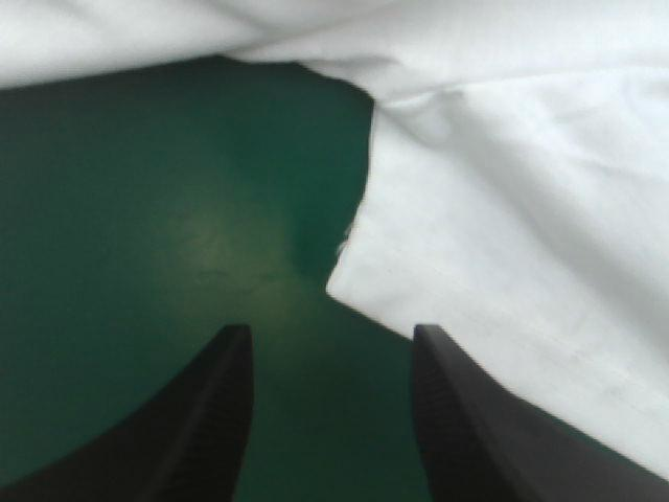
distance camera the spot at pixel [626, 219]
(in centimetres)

Approx. 13.5 cm.

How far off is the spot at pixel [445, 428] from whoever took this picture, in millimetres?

Approx. 91 mm.

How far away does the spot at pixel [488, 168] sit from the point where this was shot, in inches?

Approx. 5.3 in.

